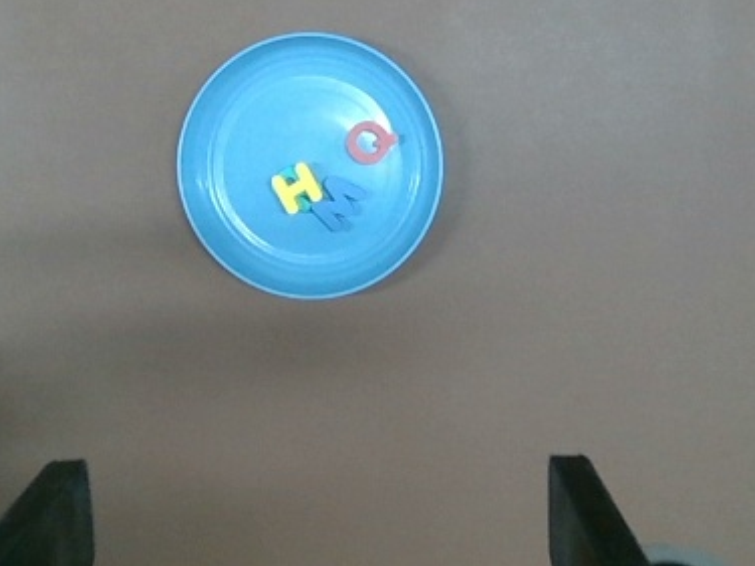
Input: how far ahead along the gripper direction is the blue plate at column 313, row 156
1: 77.5 cm
2: 43.8 cm
Output: 2: 43.8 cm
Input: Need to know: does aligning with the blue plate require a leftward move of the jaws?
1: Yes
2: No
Output: 1: Yes
